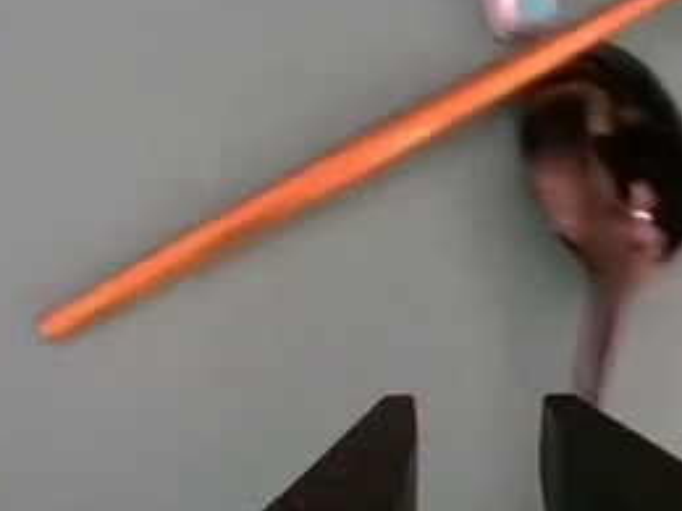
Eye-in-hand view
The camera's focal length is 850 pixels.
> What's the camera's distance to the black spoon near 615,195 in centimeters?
16.0 cm
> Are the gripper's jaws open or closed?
open
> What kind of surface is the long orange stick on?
a plain grey surface
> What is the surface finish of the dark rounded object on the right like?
shiny and reflective
